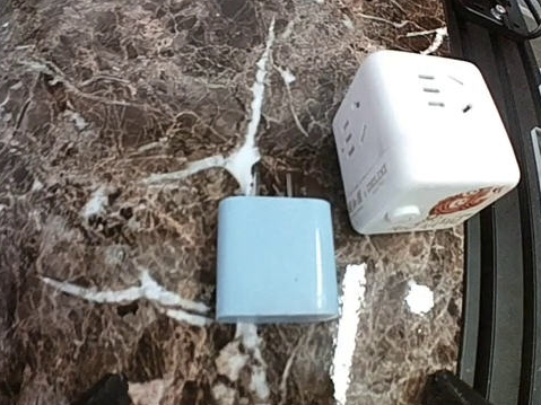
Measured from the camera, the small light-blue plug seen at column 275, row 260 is 5 inches away.
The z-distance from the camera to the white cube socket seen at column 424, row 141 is 5 inches.
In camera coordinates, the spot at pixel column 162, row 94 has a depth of 7 inches.
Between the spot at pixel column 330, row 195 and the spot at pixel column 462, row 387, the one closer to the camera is the spot at pixel column 462, row 387.
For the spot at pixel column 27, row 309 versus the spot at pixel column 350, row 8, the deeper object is the spot at pixel column 350, row 8.
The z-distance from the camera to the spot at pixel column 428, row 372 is 6 inches.
